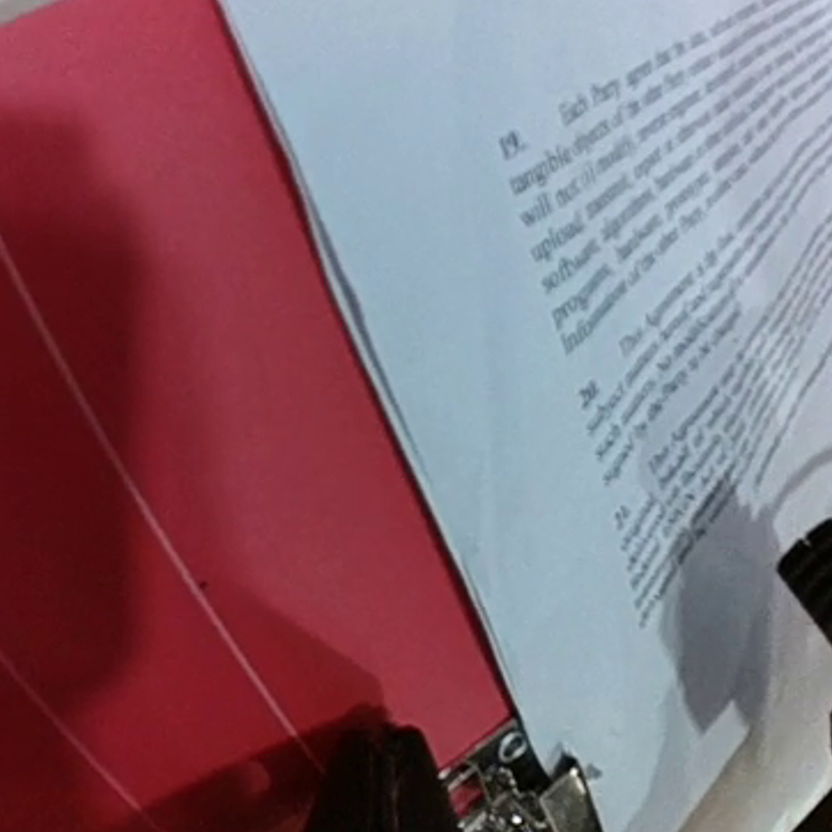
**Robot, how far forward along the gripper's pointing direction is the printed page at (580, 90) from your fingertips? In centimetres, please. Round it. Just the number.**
5

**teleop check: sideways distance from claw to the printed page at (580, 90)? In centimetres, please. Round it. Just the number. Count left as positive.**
-3

